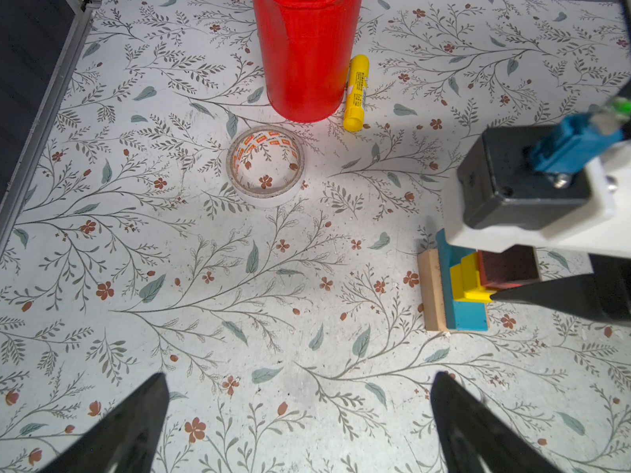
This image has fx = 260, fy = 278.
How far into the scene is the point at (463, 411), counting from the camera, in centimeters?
About 8.0 centimeters.

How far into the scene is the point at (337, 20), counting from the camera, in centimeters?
About 24.9 centimeters.

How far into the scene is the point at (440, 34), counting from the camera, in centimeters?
About 41.3 centimeters.

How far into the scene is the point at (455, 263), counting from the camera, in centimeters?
About 26.1 centimeters.

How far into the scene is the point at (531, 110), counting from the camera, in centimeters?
About 38.0 centimeters.

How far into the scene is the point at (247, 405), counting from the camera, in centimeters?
About 25.1 centimeters.

